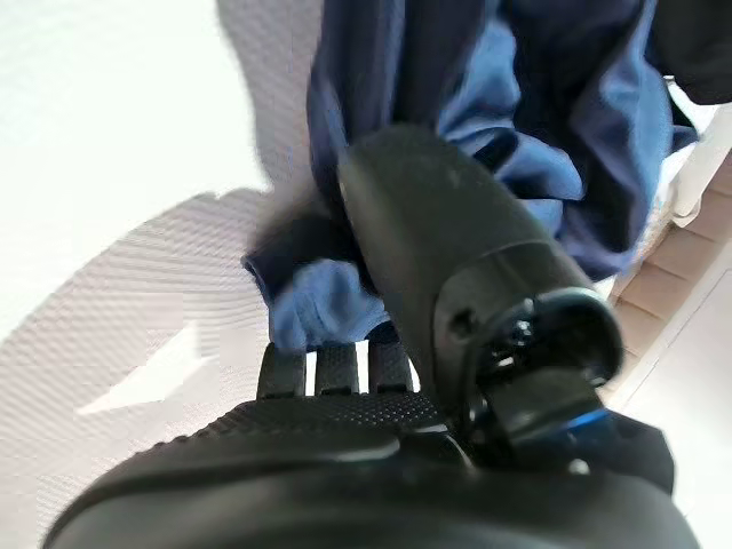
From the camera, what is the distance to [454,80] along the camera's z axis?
0.089m

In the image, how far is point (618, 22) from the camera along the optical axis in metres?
0.100

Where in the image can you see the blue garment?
(539, 114)

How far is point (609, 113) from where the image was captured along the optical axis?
102 mm

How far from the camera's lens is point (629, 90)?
0.335 feet
